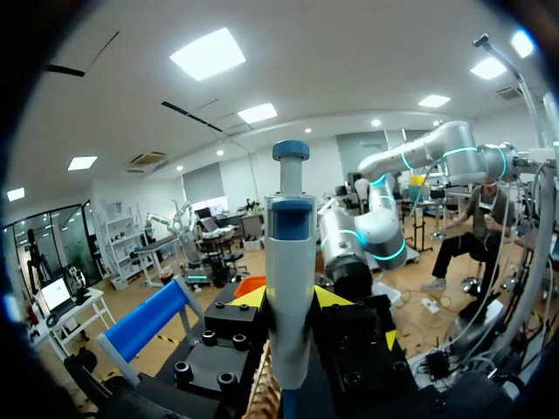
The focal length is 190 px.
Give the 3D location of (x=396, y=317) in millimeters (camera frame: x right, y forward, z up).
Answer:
(913, 1223, -841)

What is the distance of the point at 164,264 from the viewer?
152.92 inches

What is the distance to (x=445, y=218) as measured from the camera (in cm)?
272.8

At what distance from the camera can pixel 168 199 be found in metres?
5.096

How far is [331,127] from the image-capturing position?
427.8 cm

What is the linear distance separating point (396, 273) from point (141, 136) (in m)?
4.210

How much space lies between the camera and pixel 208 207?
5.718 meters

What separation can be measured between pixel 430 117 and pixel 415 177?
5.934ft

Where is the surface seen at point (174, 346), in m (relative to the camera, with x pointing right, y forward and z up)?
(-1.115, 1.221, -1.252)

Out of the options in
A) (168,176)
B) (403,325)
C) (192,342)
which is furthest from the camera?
(168,176)

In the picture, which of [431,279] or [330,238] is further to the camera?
[431,279]

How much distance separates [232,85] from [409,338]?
313.4 cm

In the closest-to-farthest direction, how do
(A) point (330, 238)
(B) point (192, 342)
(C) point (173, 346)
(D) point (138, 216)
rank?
1. (A) point (330, 238)
2. (B) point (192, 342)
3. (C) point (173, 346)
4. (D) point (138, 216)

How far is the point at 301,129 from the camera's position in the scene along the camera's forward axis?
13.451 ft

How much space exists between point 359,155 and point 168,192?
6.178m

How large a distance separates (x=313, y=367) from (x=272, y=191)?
520.3 centimetres

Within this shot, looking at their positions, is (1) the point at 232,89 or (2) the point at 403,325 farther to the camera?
(1) the point at 232,89

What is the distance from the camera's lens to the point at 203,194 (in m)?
5.691

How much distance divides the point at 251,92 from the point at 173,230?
7.718ft

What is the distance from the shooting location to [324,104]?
9.595 feet

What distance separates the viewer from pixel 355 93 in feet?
8.281

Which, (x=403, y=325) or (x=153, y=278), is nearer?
(x=403, y=325)

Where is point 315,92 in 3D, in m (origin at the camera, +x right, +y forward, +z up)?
(0.429, 2.441, 1.999)
